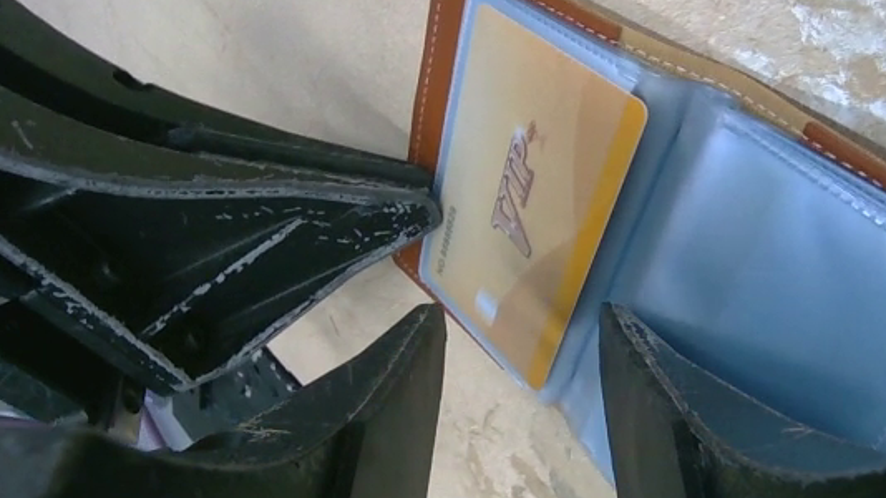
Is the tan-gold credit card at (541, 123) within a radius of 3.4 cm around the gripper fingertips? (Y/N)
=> N
